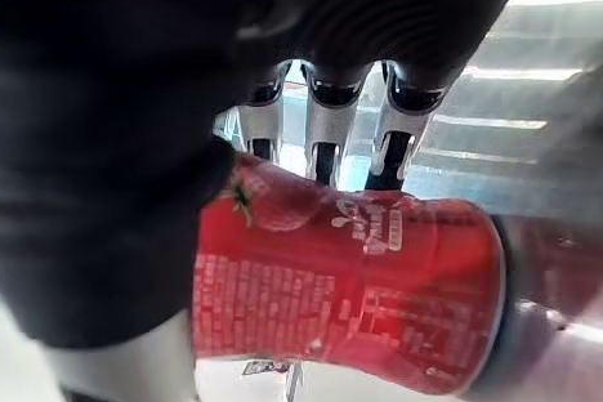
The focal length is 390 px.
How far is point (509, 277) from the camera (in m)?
0.158
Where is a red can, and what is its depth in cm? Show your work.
Pixel: (380, 284)
Opposite edges: (335, 363), (362, 193)
Span in pixels = sqrt((362 - 335)^2 + (363 - 193)^2) = 172 px
Physical span ≈ 6.1 cm
Distance from the camera = focal length * physical span / span in pixels = 390 * 6.1 / 172 = 13.8 cm
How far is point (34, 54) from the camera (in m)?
0.043
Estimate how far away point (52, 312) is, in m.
0.062
